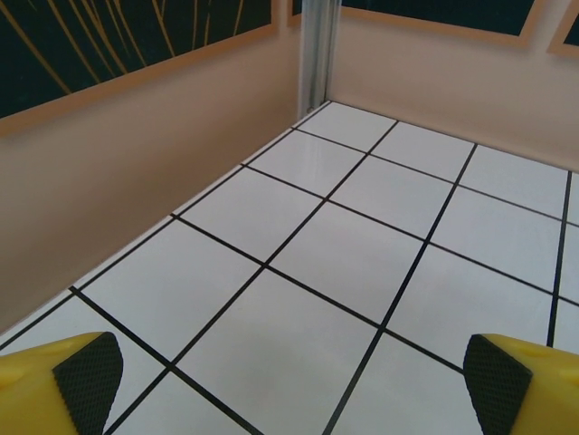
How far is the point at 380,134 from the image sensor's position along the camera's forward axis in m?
0.448

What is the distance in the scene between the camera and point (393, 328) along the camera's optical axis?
9.73 inches

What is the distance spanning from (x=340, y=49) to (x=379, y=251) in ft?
1.102

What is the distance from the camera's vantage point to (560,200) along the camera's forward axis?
14.00 inches

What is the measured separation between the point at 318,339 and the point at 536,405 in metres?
0.179

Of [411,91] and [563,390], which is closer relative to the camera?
[563,390]

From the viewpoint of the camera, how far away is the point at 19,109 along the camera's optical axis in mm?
233

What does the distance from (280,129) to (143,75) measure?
0.736 ft

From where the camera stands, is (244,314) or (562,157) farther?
(562,157)

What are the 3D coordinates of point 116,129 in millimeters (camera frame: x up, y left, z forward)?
(74, 141, 293)

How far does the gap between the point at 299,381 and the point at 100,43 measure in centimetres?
27.7

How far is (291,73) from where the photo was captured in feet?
1.583

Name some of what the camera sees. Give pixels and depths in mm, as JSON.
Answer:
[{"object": "metal corner post", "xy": [317, 54], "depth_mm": 497}]

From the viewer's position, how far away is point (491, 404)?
0.083m

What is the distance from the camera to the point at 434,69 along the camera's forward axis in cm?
44.9

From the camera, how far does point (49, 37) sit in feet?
0.771

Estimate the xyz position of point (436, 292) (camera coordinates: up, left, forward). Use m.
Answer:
(-0.055, -0.113, 0.270)

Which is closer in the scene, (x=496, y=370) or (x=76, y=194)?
(x=496, y=370)
